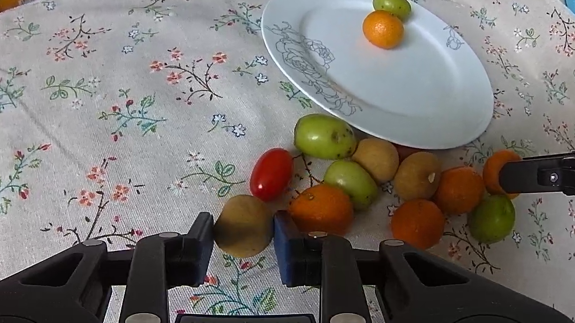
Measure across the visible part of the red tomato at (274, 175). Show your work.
Actual size ≈ 2.1 cm
Edges: (254, 165), (289, 183)
Size in pixels = √((289 − 254)² + (183 − 165)²) = 39 px
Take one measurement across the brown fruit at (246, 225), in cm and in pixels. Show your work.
Actual size ≈ 2.8 cm
Edges: (231, 256), (259, 200)
Size in pixels = √((259 − 231)² + (256 − 200)²) = 63 px
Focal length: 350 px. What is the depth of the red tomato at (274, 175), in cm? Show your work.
Distance = focal length × actual size / size in pixels = 350 × 2.1 / 39 = 18.8 cm
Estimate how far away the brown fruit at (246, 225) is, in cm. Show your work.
Distance = focal length × actual size / size in pixels = 350 × 2.8 / 63 = 15.6 cm
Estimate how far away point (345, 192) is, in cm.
17.8
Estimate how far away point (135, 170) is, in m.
0.194
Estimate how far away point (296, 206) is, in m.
0.169
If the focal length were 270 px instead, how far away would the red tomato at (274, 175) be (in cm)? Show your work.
Distance = focal length × actual size / size in pixels = 270 × 2.1 / 39 = 14.5 cm
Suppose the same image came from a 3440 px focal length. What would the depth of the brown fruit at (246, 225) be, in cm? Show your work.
Distance = focal length × actual size / size in pixels = 3440 × 2.8 / 63 = 152.9 cm
